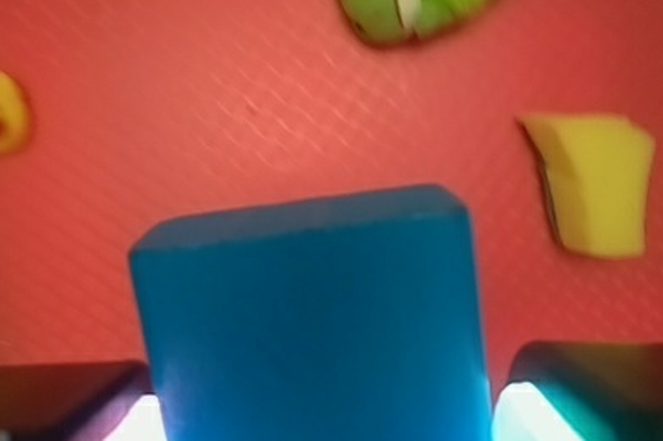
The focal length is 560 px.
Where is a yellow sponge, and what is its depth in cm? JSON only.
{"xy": [595, 156], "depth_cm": 20.6}
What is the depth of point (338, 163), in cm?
23.6
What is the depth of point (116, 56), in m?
0.228
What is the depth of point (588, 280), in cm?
24.1
